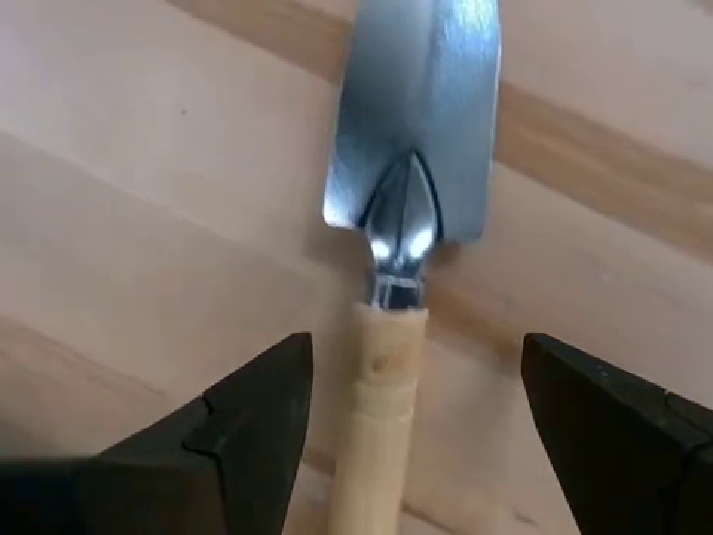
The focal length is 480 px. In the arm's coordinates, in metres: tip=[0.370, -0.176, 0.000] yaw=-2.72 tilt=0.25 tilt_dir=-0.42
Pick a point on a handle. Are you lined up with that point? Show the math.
Handle: pixel (385, 378)
Going straight down, the gripper lands at: (427, 348)
Offset right in the image ≈ -0.009 m
Offset up in the image ≈ -0.005 m
Image right, in the arm's axes = (cos(yaw), sin(yaw)) = (cos(-2.72), sin(-2.72)) = (-0.912, -0.409)
Image up, in the arm's axes = (-sin(yaw), cos(yaw)) = (0.409, -0.912)
Move = offset right · image right + offset up · image up = -0.009 · (-0.912, -0.409) + (-0.005) · (0.409, -0.912) = (0.006, 0.008) m
Target = tip + move = (0.370, -0.176) + (0.006, 0.008) = (0.376, -0.168) m
Distance to move = √(0.006² + 0.008²) = 0.010 m
Lined up (within 0.02 m)? 0.010 < 0.02, so yes
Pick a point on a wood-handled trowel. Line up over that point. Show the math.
Wood-handled trowel: pixel (409, 179)
Going straight down, the gripper lands at: (427, 348)
Offset right in the image ≈ -0.005 m
Offset up in the image ≈ 0.038 m
Image right, in the arm's axes = (cos(yaw), sin(yaw)) = (cos(-2.72), sin(-2.72)) = (-0.912, -0.409)
Image up, in the arm's axes = (-sin(yaw), cos(yaw)) = (0.409, -0.912)
Move = offset right · image right + offset up · image up = -0.005 · (-0.912, -0.409) + 0.038 · (0.409, -0.912) = (0.020, -0.033) m
Target = tip + move = (0.370, -0.176) + (0.020, -0.033) = (0.390, -0.209) m
Distance to move = √(0.020² + (-0.033)²) = 0.039 m
Already lined up (within 0.02 m)? 0.039 ≥ 0.02, so no
